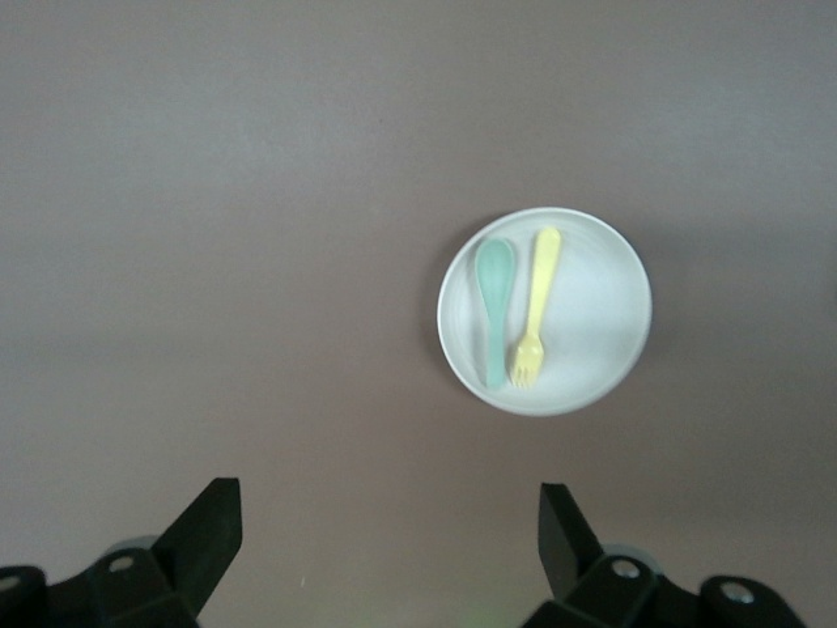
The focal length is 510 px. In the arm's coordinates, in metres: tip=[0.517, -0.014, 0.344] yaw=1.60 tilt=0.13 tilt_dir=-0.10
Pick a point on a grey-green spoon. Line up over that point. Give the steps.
Grey-green spoon: pixel (495, 254)
Going straight down, the gripper lands at: (417, 306)
Error right in the image ~ 0.073 m
Error up in the image ~ 0.052 m
Image right, in the arm's axes = (cos(yaw), sin(yaw)) = (cos(1.60), sin(1.60)) = (-0.029, 1.000)
Image up, in the arm's axes = (-sin(yaw), cos(yaw)) = (-1.000, -0.029)
Move = error right * image right + error up * image up = 0.073 * (-0.029, 1.000) + 0.052 * (-1.000, -0.029) = (-0.054, 0.071) m
Target = tip + move = (0.517, -0.014) + (-0.054, 0.071) = (0.463, 0.057) m
Length of the move = sqrt((-0.054)**2 + 0.071**2) = 0.089 m
Lined up to begin with (within 0.02 m)? 0.089 >= 0.02, so no
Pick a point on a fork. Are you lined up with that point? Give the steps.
Fork: pixel (547, 242)
Going straight down, the gripper lands at: (417, 306)
Error right in the image ~ 0.122 m
Error up in the image ~ 0.060 m
Image right, in the arm's axes = (cos(yaw), sin(yaw)) = (cos(1.60), sin(1.60)) = (-0.029, 1.000)
Image up, in the arm's axes = (-sin(yaw), cos(yaw)) = (-1.000, -0.029)
Move = error right * image right + error up * image up = 0.122 * (-0.029, 1.000) + 0.060 * (-1.000, -0.029) = (-0.064, 0.120) m
Target = tip + move = (0.517, -0.014) + (-0.064, 0.120) = (0.453, 0.106) m
Length of the move = sqrt((-0.064)**2 + 0.120**2) = 0.136 m
Lined up (within 0.02 m)? 0.136 >= 0.02, so no
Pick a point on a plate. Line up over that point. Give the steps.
Plate: pixel (597, 319)
Going straight down, the gripper lands at: (417, 306)
Error right in the image ~ 0.175 m
Error up in the image ~ -0.015 m
Image right, in the arm's axes = (cos(yaw), sin(yaw)) = (cos(1.60), sin(1.60)) = (-0.029, 1.000)
Image up, in the arm's axes = (-sin(yaw), cos(yaw)) = (-1.000, -0.029)
Move = error right * image right + error up * image up = 0.175 * (-0.029, 1.000) + (-0.015) * (-1.000, -0.029) = (0.010, 0.175) m
Target = tip + move = (0.517, -0.014) + (0.010, 0.175) = (0.527, 0.161) m
Length of the move = sqrt(0.010**2 + 0.175**2) = 0.175 m
Lined up to begin with (within 0.02 m)? 0.175 >= 0.02, so no
